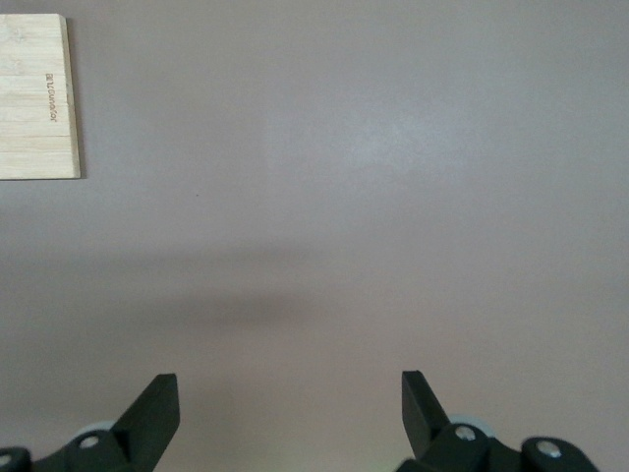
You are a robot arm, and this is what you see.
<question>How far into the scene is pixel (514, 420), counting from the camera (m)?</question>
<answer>0.646 meters</answer>
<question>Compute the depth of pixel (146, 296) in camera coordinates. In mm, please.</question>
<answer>625 millimeters</answer>
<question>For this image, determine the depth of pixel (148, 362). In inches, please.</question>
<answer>25.2 inches</answer>
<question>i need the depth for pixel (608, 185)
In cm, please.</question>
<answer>59.1 centimeters</answer>
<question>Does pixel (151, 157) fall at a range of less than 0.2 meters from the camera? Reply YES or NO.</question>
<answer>NO</answer>
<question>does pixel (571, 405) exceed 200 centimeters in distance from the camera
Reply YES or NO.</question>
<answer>NO</answer>
